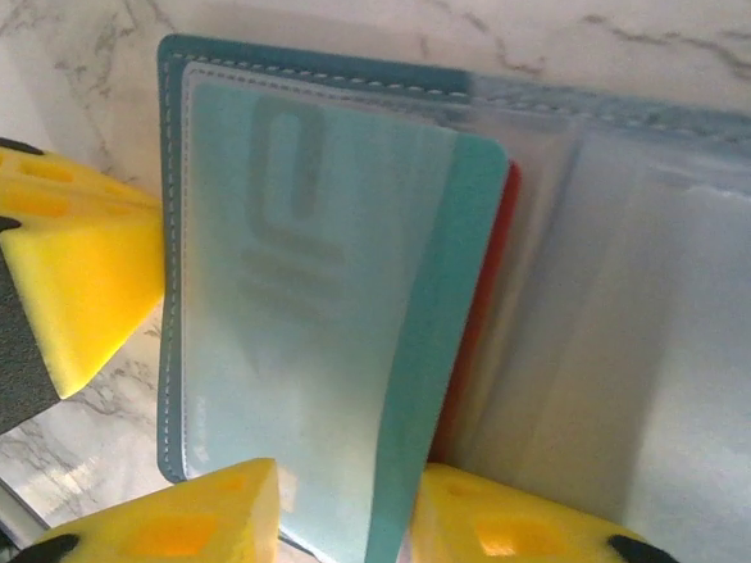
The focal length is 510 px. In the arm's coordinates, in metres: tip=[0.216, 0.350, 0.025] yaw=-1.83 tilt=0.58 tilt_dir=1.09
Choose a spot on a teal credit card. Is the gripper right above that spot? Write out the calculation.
Teal credit card: pixel (336, 222)
Spot straight below the gripper: (343, 486)
Gap right in the picture ≈ -0.001 m
Gap up in the picture ≈ 0.049 m
Picture right, in the arm's axes = (cos(yaw), sin(yaw)) = (cos(-1.83), sin(-1.83)) = (-0.256, -0.967)
Picture up, in the arm's axes = (-sin(yaw), cos(yaw)) = (0.967, -0.256)
Move = gap right × picture right + gap up × picture up = -0.001 × (-0.256, -0.967) + 0.049 × (0.967, -0.256) = (0.048, -0.012) m
Goal = tip + move = (0.216, 0.350) + (0.048, -0.012) = (0.264, 0.338) m
Distance to move = √(0.048² + (-0.012)²) = 0.049 m
Lined up (within 0.02 m)? 0.049 ≥ 0.02, so no
